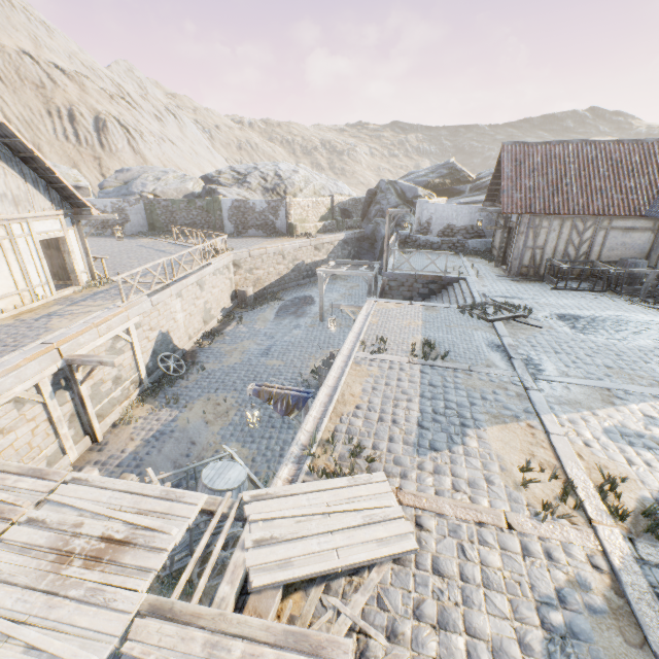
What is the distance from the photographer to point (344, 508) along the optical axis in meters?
4.34

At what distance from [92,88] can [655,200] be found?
76583 millimetres

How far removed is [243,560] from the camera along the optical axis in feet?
12.1

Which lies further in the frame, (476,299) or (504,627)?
(476,299)

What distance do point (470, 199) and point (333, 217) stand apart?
41.7 ft

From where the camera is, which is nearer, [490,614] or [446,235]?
[490,614]

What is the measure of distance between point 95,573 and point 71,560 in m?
0.41

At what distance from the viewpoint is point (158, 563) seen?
3592mm

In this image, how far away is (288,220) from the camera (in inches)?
1110

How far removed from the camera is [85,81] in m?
55.6

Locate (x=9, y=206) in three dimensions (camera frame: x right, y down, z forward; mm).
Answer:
(-10582, -4073, 10906)

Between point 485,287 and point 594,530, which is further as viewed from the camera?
point 485,287

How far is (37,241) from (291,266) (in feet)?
51.2

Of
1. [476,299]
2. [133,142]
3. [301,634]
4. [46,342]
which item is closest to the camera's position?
[301,634]

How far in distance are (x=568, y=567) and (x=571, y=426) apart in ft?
9.76

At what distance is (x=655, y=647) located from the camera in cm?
312

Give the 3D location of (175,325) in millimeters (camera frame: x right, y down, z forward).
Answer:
(-6949, -163, 14875)

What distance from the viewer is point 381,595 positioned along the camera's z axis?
11.6 feet

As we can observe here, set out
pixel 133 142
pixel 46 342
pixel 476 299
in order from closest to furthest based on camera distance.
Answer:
pixel 46 342
pixel 476 299
pixel 133 142

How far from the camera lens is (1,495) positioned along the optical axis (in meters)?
4.36

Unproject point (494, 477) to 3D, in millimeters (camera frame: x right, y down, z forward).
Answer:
(2516, 2249, 5016)

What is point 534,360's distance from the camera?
8.36 meters

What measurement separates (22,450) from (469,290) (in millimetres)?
15827
